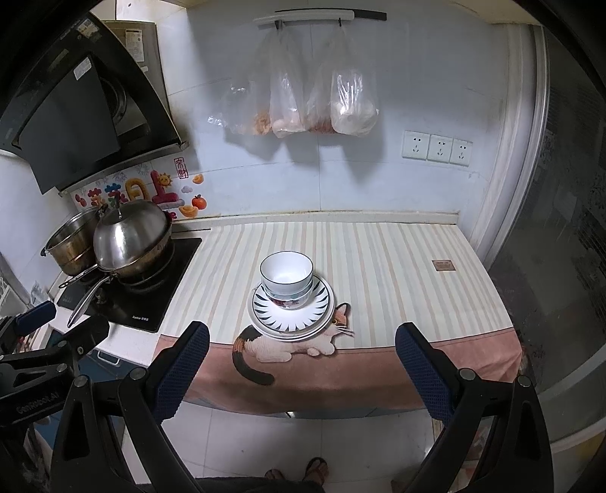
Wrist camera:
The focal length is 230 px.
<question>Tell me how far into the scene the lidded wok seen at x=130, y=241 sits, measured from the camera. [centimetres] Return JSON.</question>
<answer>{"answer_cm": 51}</answer>
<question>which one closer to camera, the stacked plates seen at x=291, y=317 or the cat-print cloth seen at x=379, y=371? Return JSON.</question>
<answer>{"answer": "cat-print cloth"}</answer>
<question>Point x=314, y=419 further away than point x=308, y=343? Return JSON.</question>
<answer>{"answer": true}</answer>
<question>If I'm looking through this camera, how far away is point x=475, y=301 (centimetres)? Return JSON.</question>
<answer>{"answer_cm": 52}</answer>
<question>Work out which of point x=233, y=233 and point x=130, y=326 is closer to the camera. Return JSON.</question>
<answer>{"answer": "point x=130, y=326"}</answer>
